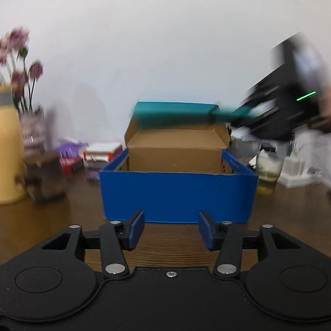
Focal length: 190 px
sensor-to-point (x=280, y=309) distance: 3.4 cm
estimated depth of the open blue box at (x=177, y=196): 31.1 cm
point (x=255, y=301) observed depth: 4.1 cm
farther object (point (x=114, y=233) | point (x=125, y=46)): point (x=125, y=46)
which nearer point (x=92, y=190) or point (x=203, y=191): point (x=203, y=191)
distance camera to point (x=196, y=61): 67.4 cm
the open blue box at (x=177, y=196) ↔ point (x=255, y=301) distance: 27.1 cm
